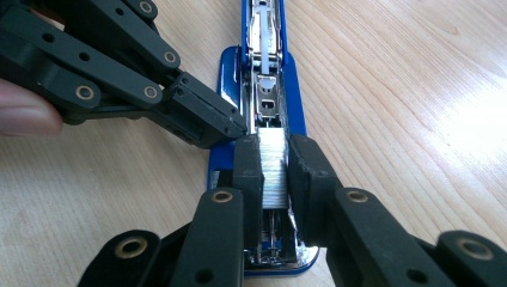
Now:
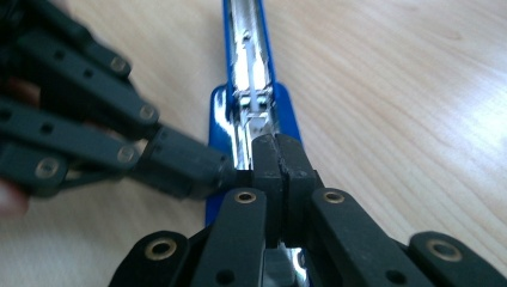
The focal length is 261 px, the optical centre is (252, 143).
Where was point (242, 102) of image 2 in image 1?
[253, 63]
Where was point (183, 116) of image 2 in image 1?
[192, 72]
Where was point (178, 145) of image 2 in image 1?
[195, 93]
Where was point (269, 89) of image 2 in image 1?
[280, 54]
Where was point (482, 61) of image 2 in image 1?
[472, 58]
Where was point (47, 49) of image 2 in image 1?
out of view
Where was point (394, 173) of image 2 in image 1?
[379, 148]
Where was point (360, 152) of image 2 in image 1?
[352, 125]
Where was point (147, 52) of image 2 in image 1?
[159, 3]
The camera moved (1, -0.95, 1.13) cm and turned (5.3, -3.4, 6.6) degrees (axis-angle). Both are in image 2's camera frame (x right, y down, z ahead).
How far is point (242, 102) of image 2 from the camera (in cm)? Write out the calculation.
Match in image 1: (253, 63)
Lens distortion: small
Corrected for the turn = (253, 63) rotated by (-5.3, 3.4, -6.6) degrees = (261, 88)
Parallax in x = 261 - 242 = 19 px
Pixels from centre = 261 - 252 = 9 px
Depth = (focal length * move right - pixels from centre * move ahead) / parallax = (261 * 1 - 9 * 1.13) / 19 = (261 - 10.17) / 19 = 250.83 / 19 = 13.2 cm
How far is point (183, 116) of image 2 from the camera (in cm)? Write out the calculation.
Match in image 1: (192, 72)
Lens distortion: small
Corrected for the turn = (192, 72) rotated by (-5.3, 3.4, -6.6) degrees = (203, 104)
Parallax in x = 203 - 183 = 20 px
Pixels from centre = 203 - 252 = -49 px
Depth = (focal length * move right - pixels from centre * move ahead) / parallax = (261 * 1 - (-49) * 1.13) / 20 = (261 - (-55.37)) / 20 = 316.37 / 20 = 15.8 cm
